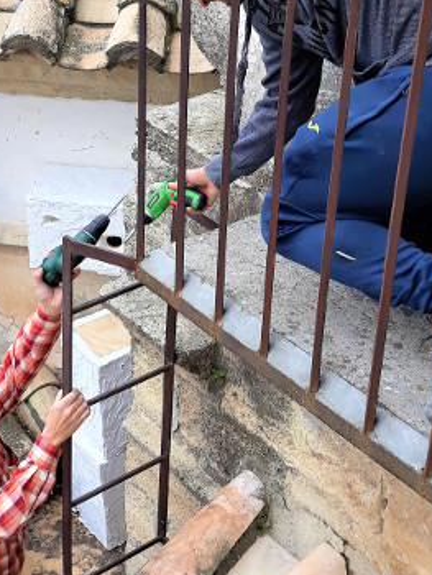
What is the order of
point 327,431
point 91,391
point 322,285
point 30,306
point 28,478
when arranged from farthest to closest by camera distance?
point 30,306
point 91,391
point 28,478
point 327,431
point 322,285

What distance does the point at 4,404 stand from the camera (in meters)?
3.41

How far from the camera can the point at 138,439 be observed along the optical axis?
9.49 feet

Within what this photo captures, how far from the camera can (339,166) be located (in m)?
1.87

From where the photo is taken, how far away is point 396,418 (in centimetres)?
208

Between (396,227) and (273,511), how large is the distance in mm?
1007

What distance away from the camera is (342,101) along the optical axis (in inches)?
74.0

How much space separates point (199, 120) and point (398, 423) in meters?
1.71

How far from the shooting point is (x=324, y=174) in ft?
7.33

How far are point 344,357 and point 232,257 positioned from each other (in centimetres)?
51

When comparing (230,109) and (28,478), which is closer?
(230,109)

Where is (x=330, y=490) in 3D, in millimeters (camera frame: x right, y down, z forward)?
(254, 448, 2414)

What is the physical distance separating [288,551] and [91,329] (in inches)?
75.3

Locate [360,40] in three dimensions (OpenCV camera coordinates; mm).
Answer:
(313, -535, 2265)

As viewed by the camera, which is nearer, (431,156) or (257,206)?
(431,156)

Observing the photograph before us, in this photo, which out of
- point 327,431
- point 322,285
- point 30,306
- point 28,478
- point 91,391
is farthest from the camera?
point 30,306

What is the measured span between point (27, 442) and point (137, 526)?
2.00 m

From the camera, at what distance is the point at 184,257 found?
2599 mm

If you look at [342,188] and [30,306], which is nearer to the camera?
[342,188]

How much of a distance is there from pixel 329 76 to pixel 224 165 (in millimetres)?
841

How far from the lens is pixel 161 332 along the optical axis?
2664 millimetres

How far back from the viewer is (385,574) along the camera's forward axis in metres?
2.36

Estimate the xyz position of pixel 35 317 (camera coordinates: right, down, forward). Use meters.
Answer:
(-0.56, 0.09, 3.23)
